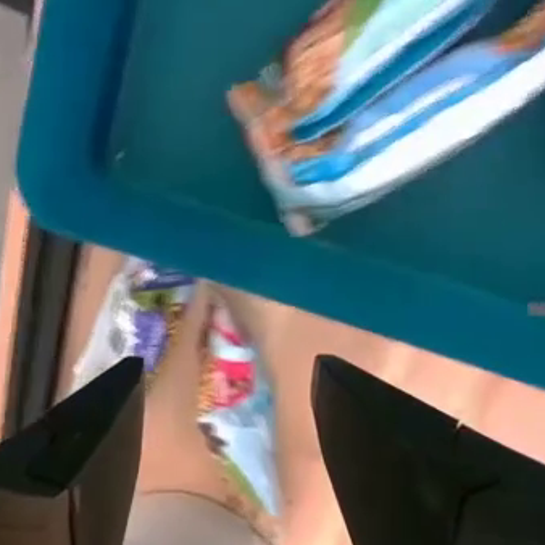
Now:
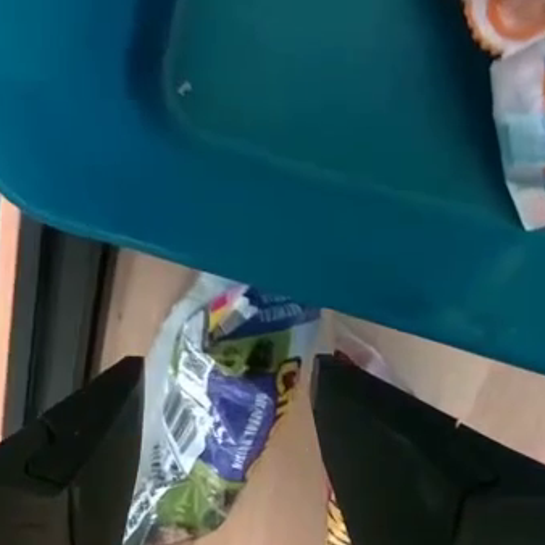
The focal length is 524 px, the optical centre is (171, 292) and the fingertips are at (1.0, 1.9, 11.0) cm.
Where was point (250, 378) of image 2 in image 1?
[155, 311]
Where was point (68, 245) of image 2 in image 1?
[55, 252]
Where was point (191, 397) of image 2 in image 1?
[124, 328]
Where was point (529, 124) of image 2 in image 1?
[283, 187]
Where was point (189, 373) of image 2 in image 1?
[122, 313]
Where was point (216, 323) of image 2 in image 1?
[136, 284]
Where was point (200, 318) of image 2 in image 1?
[128, 282]
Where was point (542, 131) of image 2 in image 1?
[289, 190]
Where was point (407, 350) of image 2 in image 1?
[244, 303]
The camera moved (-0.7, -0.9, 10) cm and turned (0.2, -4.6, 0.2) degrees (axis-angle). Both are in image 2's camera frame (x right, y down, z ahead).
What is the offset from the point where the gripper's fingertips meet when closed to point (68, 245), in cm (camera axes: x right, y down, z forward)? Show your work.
In image 1: (55, 252)
Lens distortion: small
Without the rotation = (55, 252) rotated by (-0.2, 4.6, -0.2) degrees = (98, 255)
Shift in x = 98 - 68 = 30 px
Pixels from centre = 98 - 171 = -73 px
Depth = (focal length · move right - pixels from centre · move ahead) / shift = (524 · (-0.7) - (-73) · 10) / 30 = (-366.8 - (-730)) / 30 = 363.2 / 30 = 12.1 cm
Right of the camera = (x - centre x) · depth / focal length = (68 - 171) · 12.1 / 524 = -2.4 cm
Down from the camera = (y - centre y) · depth / focal length = (245 - 292) · 12.1 / 524 = -1.1 cm
From the fingertips = (right, down, depth) - fingertips = (-2.4, -1.1, 12.1) - (1.0, 1.9, 11.0) = (-3.4, -3.0, 1.1) cm
Between the fingers? no
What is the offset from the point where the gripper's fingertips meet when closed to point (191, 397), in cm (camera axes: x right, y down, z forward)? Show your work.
In image 1: (124, 328)
Lens distortion: small
Without the rotation = (124, 328) rotated by (-0.2, 4.6, -0.2) degrees = (166, 330)
Shift in y = 330 - 397 = -67 px
Pixels from centre = 330 - 292 = 38 px
Depth = (focal length · move down - pixels from centre · move ahead) / shift = (524 · (-0.9) - 38 · 10) / (-67) = (-471.6 - 380) / (-67) = -851.6 / (-67) = 12.7 cm
Right of the camera = (x - centre x) · depth / focal length = (191 - 171) · 12.7 / 524 = 0.5 cm
Down from the camera = (y - centre y) · depth / focal length = (397 - 292) · 12.7 / 524 = 2.5 cm
From the fingertips = (right, down, depth) - fingertips = (0.5, 2.5, 12.7) - (1.0, 1.9, 11.0) = (-0.5, 0.6, 1.7) cm
Between the fingers? maybe
